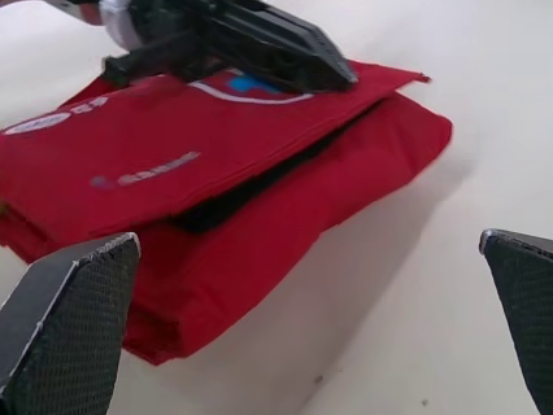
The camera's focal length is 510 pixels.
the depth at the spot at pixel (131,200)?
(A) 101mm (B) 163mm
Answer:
B
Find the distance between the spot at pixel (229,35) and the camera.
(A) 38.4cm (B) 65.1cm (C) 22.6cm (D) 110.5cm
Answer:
C
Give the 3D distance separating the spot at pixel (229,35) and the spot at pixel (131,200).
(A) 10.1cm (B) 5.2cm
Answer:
A
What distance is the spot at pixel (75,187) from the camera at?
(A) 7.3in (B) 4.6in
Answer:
A
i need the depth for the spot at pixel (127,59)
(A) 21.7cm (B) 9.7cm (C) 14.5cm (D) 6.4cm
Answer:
A
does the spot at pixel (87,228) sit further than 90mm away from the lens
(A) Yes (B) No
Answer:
A
